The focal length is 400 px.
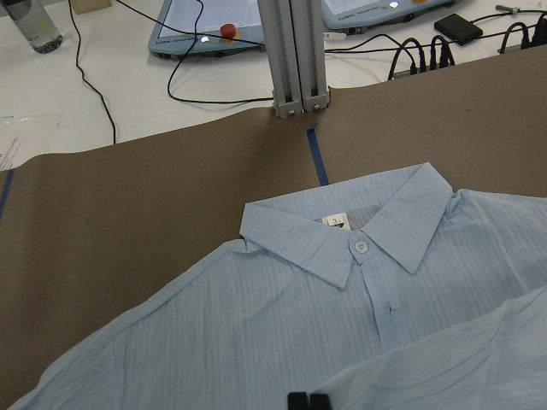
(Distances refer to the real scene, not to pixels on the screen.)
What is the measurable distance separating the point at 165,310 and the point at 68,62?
0.704 metres

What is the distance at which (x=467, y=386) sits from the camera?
0.298 m

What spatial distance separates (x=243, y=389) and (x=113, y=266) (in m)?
0.193

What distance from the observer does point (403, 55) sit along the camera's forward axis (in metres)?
0.665

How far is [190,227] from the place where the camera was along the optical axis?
1.423 feet

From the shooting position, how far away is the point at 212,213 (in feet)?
1.445

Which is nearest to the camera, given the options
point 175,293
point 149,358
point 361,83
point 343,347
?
point 343,347

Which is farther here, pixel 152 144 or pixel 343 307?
pixel 152 144

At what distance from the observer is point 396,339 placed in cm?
33.4

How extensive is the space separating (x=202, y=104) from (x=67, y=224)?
1.096 feet

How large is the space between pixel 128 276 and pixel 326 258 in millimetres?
205

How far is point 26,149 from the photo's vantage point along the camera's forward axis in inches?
27.98

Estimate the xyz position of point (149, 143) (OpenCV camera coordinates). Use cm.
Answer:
(-16.3, -7.8, 51.7)

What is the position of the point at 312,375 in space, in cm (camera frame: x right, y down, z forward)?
(3.1, 14.3, 32.9)

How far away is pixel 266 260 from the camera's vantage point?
0.397m

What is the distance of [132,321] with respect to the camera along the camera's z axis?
15.04 inches

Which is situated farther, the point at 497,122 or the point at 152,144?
the point at 152,144

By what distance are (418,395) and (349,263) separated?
12.9 centimetres

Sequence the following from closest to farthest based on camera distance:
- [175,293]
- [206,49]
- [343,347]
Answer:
[343,347] < [175,293] < [206,49]

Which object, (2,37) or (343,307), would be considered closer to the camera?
(343,307)

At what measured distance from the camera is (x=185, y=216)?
1.454 feet

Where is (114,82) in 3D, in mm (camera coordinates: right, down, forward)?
(-318, -241, 783)

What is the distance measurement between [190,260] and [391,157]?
9.76 inches
